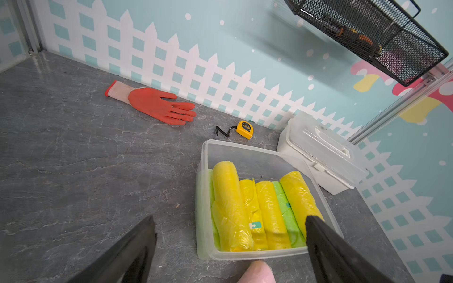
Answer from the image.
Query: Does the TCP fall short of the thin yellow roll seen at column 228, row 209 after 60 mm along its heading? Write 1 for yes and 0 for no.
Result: 1
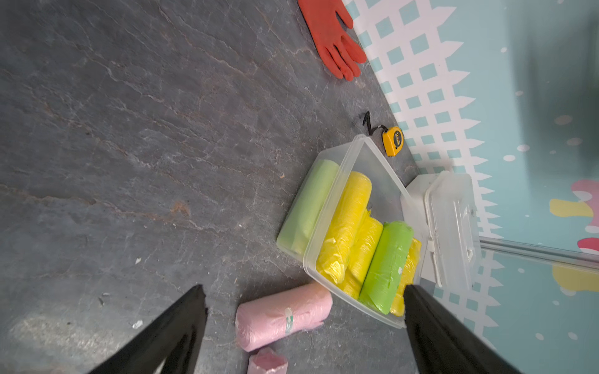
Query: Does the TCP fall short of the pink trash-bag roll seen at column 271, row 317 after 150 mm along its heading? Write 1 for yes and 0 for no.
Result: 0
